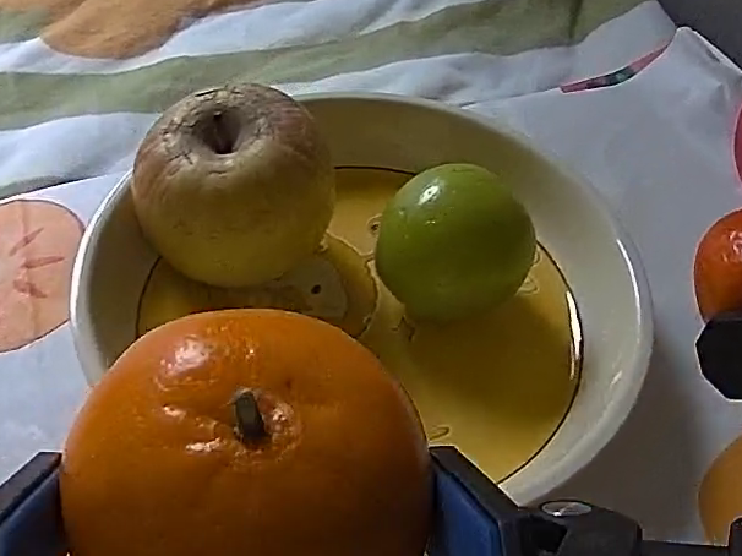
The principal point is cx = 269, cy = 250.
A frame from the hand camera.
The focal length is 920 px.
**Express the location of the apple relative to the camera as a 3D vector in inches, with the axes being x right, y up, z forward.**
(-0.2, 1.1, 11.7)

